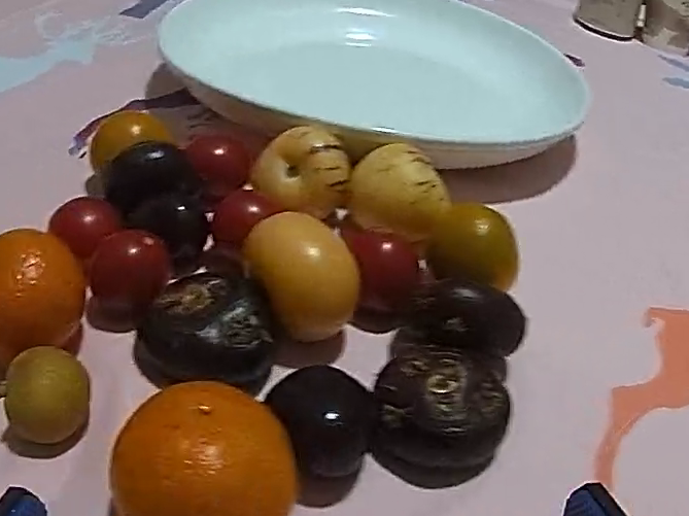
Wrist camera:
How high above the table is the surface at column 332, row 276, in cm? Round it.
3 centimetres

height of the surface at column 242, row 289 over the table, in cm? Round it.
2 centimetres

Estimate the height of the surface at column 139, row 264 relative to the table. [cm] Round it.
2 centimetres

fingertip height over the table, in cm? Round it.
4 centimetres

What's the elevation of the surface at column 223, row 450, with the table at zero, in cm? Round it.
4 centimetres

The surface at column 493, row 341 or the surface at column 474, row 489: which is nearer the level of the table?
the surface at column 474, row 489

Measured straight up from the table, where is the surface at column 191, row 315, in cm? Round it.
2 centimetres

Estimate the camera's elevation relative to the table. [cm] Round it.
16 centimetres

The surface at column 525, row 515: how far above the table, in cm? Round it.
0 centimetres

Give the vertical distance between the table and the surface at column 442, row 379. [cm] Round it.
2 centimetres

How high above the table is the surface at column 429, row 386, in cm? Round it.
2 centimetres

